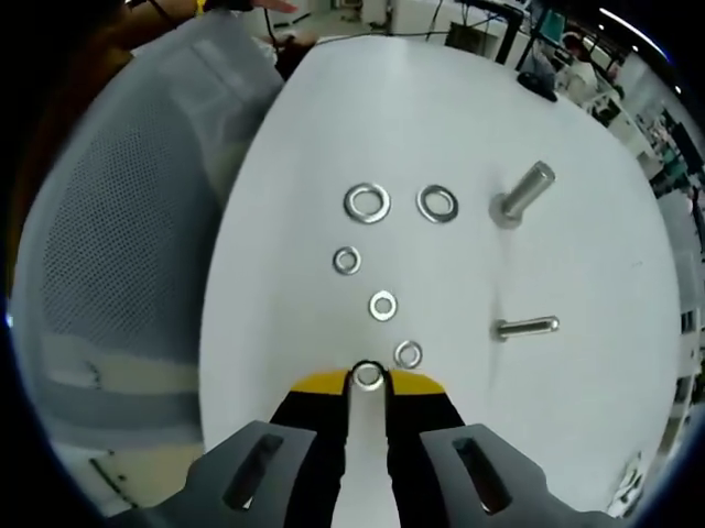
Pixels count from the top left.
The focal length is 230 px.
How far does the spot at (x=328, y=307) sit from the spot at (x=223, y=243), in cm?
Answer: 10.3 cm
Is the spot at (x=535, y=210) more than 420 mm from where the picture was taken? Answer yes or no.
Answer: No
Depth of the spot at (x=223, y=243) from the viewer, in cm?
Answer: 16.7 cm
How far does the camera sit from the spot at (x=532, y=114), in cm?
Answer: 23.5 cm
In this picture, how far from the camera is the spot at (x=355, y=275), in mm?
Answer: 160 mm
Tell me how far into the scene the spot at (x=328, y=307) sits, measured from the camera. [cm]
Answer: 15.4 cm
